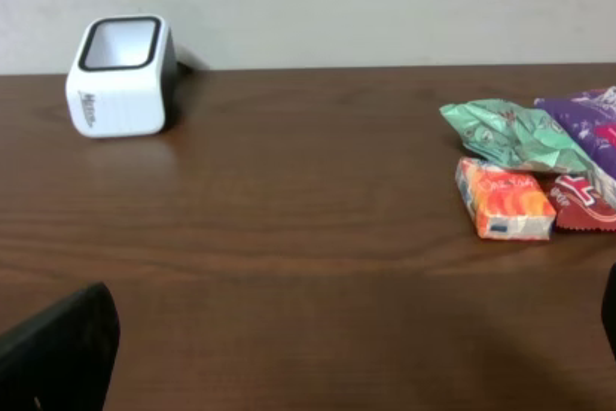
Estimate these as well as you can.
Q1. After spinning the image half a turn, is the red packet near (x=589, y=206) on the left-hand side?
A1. yes

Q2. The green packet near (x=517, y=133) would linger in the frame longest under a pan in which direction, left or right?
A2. right

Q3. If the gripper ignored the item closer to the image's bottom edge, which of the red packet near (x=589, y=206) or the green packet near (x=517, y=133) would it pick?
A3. the green packet

